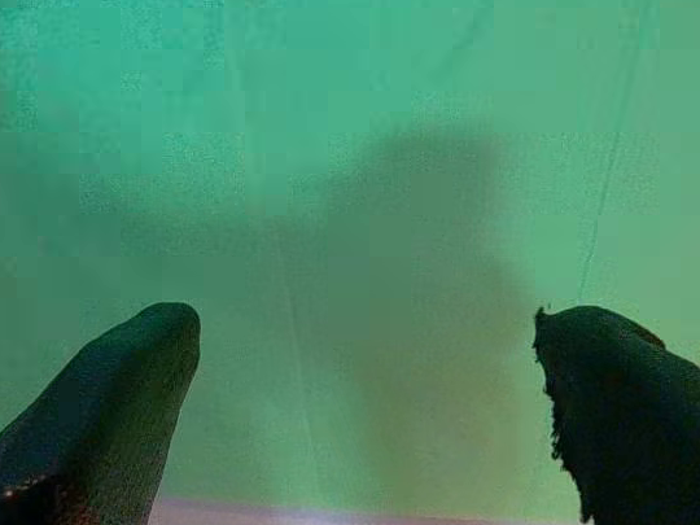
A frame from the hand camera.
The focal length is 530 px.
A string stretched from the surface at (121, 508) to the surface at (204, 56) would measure 149 millimetres.
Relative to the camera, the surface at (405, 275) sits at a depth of 212 millimetres.
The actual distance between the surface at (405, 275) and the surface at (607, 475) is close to 136 millimetres.
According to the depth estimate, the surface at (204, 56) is 174 millimetres from the camera.
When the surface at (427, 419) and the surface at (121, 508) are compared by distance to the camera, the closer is the surface at (121, 508).
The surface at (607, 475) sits 79 millimetres from the camera.
